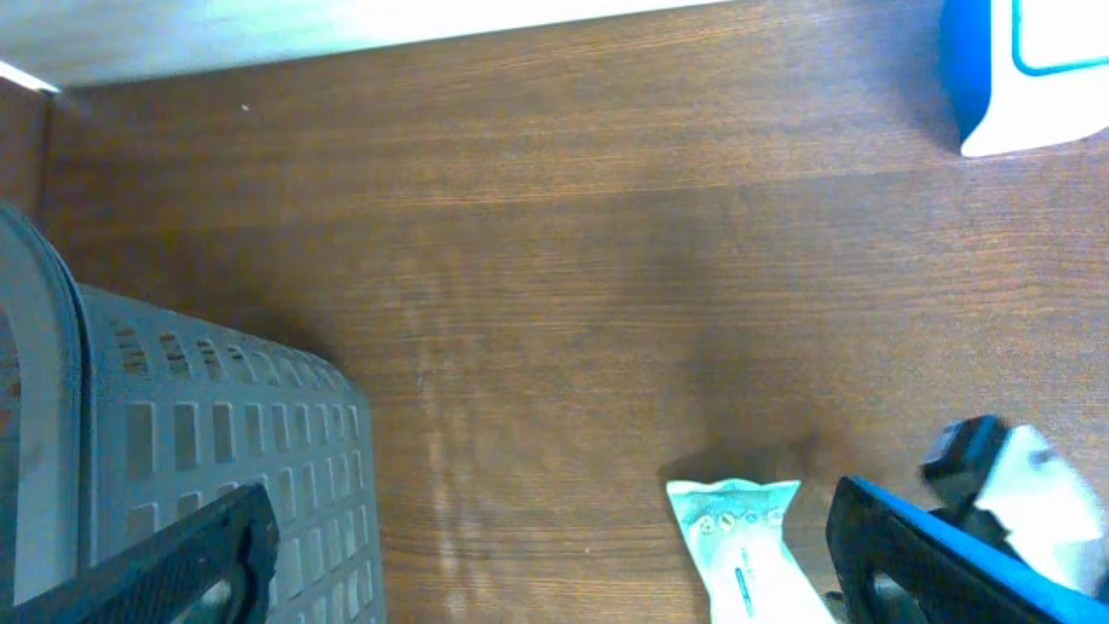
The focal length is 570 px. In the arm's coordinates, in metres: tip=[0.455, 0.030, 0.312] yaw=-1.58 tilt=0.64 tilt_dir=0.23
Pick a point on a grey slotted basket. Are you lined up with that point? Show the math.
Grey slotted basket: pixel (217, 409)
Where the gripper would land if it went straight down: (629, 431)
Offset right in the image ~ -0.181 m
Offset up in the image ~ 0.013 m
Image right, in the arm's axes = (cos(yaw), sin(yaw)) = (cos(-1.58), sin(-1.58)) = (-0.009, -1.000)
Image up, in the arm's axes = (-sin(yaw), cos(yaw)) = (1.000, -0.009)
Move = offset right * image right + offset up * image up = -0.181 * (-0.009, -1.000) + 0.013 * (1.000, -0.009) = (0.015, 0.181) m
Goal = tip + move = (0.455, 0.030) + (0.015, 0.181) = (0.470, 0.211) m
Length of the move = sqrt(0.015**2 + 0.181**2) = 0.182 m
Lined up (within 0.02 m)? 0.182 >= 0.02, so no
